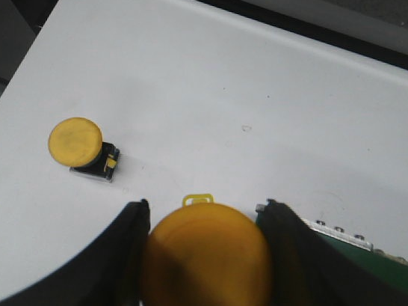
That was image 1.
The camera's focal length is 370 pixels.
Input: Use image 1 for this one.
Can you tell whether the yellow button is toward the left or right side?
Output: left
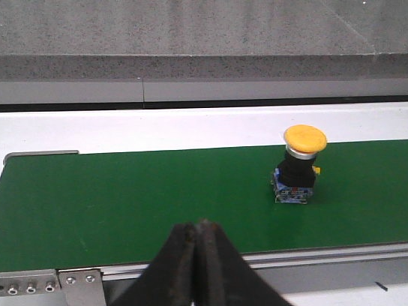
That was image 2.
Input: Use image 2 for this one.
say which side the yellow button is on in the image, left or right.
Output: right
